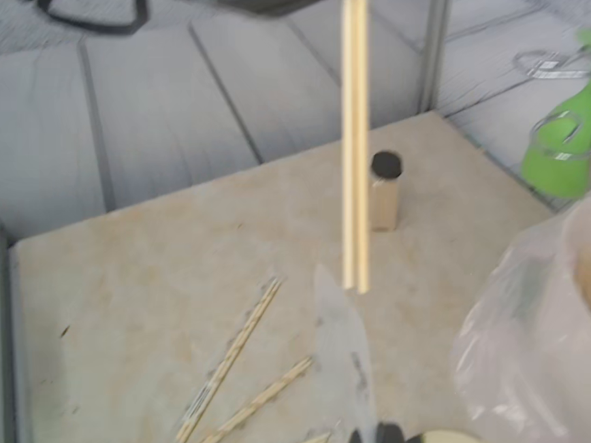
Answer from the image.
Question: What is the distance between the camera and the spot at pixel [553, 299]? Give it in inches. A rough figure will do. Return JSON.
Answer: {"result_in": 11}

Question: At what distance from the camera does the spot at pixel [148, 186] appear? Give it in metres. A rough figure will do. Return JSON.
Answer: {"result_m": 0.73}

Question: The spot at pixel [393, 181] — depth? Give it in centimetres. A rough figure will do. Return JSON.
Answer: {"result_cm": 58}

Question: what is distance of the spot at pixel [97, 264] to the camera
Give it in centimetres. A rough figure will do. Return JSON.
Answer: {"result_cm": 62}

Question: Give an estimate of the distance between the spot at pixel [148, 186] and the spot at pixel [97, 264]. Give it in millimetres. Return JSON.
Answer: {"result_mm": 143}

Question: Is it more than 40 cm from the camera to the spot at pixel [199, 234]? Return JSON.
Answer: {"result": true}

